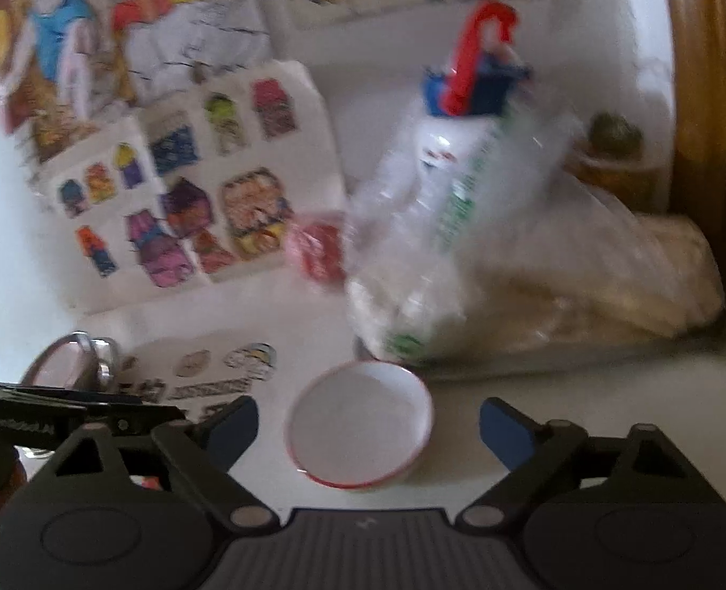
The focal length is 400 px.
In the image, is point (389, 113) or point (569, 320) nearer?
point (569, 320)

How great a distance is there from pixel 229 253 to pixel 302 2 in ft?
0.920

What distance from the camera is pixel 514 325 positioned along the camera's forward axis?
238 mm

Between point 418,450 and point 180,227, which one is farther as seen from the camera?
point 180,227

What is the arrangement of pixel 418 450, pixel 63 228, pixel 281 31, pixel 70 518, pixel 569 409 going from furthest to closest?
pixel 63 228
pixel 281 31
pixel 569 409
pixel 418 450
pixel 70 518

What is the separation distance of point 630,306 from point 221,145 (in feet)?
1.253

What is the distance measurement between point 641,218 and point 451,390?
186mm

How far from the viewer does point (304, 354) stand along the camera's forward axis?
32.2 centimetres

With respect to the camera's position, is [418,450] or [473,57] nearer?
[418,450]

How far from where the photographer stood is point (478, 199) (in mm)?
207

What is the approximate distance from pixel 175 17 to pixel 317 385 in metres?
0.357

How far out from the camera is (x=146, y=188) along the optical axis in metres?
0.382

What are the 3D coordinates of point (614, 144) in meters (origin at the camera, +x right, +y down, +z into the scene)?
(0.216, -0.132, 0.272)

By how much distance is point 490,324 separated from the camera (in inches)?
9.20

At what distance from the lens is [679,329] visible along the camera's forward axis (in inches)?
7.73

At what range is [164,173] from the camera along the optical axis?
0.374 m

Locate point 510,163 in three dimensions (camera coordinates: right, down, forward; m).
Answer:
(0.080, -0.073, 0.197)

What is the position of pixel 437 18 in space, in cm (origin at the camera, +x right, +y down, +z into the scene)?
(6.5, -24.8, 28.6)

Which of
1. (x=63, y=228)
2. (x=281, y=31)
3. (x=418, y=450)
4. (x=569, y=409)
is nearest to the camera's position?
(x=418, y=450)

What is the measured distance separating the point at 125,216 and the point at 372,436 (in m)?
0.381

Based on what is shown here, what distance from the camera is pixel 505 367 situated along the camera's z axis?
240mm

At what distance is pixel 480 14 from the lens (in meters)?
0.215

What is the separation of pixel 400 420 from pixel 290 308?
18.6 cm
